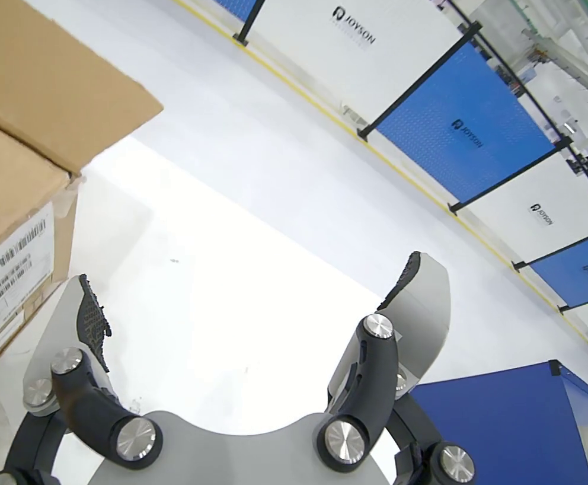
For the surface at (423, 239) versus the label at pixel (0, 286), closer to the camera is the label at pixel (0, 286).
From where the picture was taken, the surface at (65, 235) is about 19.2 cm away.
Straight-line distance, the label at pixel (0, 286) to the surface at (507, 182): 414.1 cm.
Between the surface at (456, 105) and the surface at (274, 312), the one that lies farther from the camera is the surface at (456, 105).
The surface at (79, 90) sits 18.3 cm from the camera.
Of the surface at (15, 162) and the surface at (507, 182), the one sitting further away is the surface at (507, 182).
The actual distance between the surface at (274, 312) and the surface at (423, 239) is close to 250.6 cm.
